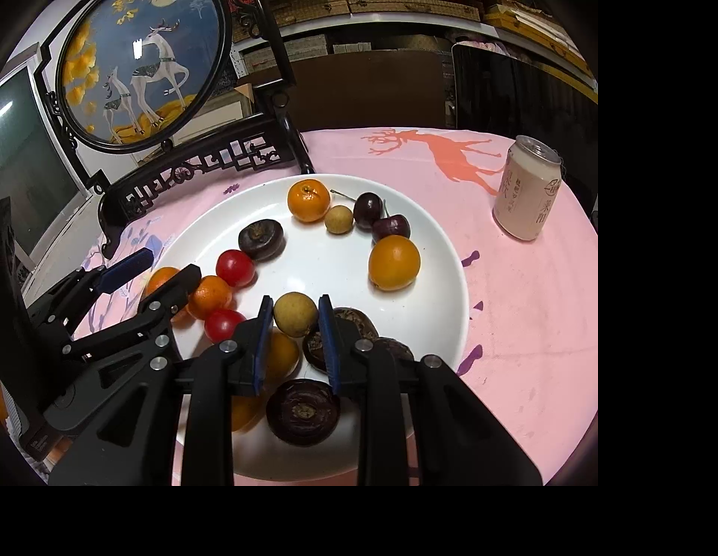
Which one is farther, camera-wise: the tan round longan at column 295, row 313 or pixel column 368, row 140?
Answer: pixel column 368, row 140
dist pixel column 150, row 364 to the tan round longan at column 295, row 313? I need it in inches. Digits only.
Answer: 2.8
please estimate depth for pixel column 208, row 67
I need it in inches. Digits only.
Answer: 8.5
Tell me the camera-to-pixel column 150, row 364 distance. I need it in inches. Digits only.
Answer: 2.4
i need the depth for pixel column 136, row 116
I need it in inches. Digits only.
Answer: 9.2
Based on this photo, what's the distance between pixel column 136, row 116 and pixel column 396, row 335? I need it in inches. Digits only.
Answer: 15.5
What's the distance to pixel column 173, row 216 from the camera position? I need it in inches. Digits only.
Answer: 12.6
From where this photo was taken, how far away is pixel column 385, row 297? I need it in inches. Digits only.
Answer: 6.0
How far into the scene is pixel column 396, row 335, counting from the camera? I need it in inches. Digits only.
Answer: 5.1
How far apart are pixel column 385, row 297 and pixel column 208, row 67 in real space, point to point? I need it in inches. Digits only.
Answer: 12.8
